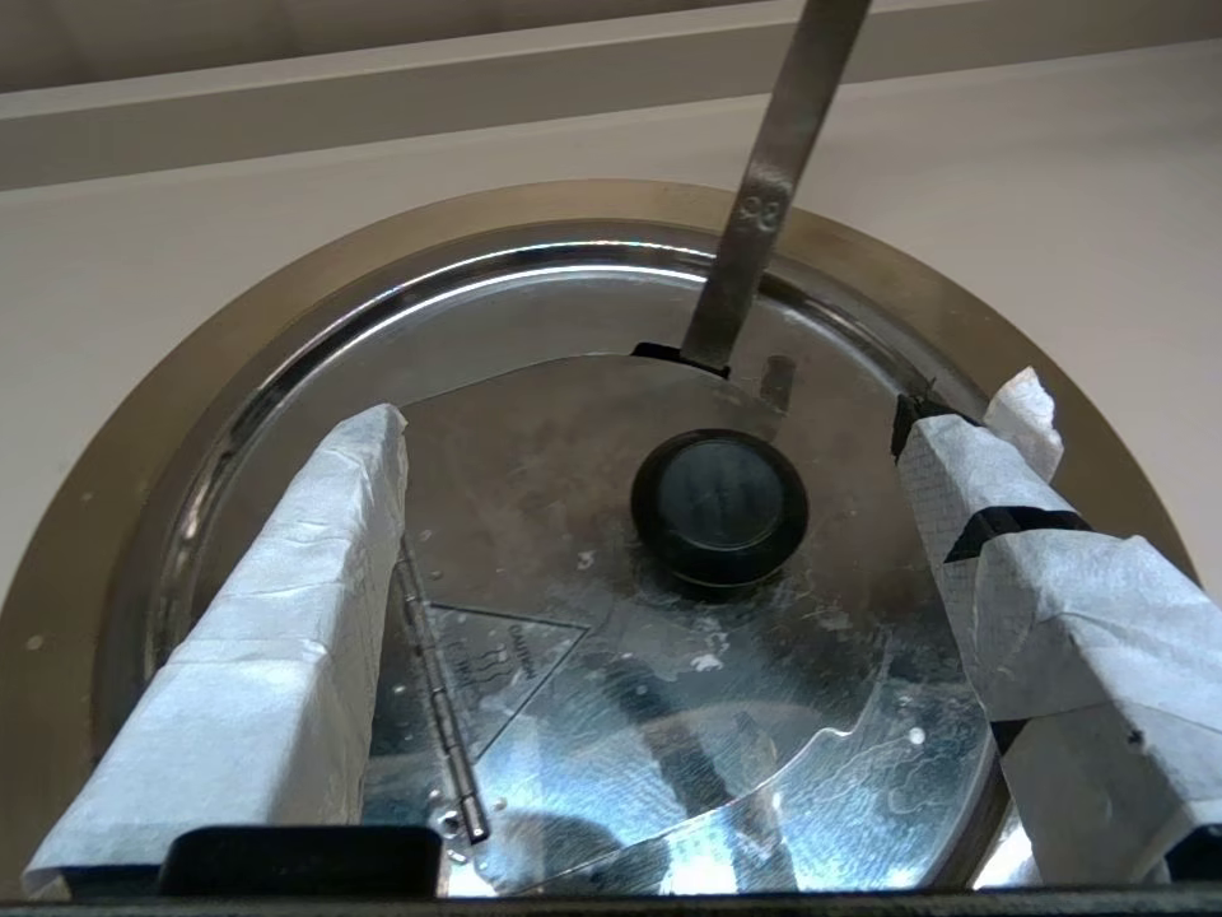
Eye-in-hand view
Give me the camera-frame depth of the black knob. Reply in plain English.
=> Along the camera's viewing axis, the black knob is 198 millimeters out.
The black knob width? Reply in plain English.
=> The black knob measures 41 millimeters across.
